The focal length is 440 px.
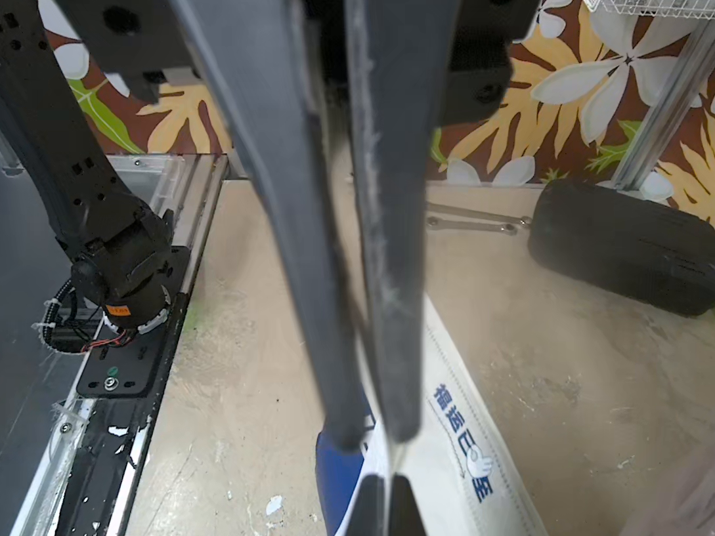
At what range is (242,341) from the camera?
53.3 centimetres

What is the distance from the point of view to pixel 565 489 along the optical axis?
44.1cm

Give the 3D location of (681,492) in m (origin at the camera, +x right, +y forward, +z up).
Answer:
(0.191, 0.254, -0.123)

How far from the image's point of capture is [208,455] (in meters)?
0.452

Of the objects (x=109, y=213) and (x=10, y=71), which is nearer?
(x=10, y=71)

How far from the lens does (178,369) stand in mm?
509

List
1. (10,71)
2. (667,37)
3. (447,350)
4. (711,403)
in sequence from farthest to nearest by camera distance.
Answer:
(667,37) > (711,403) > (10,71) > (447,350)

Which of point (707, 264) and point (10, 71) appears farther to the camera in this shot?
point (707, 264)

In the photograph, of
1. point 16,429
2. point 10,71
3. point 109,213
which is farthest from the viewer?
point 16,429

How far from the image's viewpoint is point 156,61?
0.097 m

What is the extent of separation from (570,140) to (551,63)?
153 mm

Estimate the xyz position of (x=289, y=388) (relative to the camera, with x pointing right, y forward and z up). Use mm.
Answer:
(-74, 499, -123)

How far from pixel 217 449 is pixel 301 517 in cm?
10.6

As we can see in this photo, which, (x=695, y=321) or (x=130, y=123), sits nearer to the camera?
(x=695, y=321)

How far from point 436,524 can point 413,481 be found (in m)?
0.024

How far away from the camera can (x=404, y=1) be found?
5.9 cm

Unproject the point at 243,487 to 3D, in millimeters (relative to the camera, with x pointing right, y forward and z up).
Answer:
(-107, 435, -194)

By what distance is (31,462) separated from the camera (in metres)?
0.441

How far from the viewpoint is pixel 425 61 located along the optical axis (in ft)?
0.199

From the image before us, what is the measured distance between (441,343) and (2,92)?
0.334m

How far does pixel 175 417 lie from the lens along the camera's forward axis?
475 millimetres

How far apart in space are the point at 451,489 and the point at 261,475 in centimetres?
28.4

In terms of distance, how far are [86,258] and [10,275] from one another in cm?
23.5
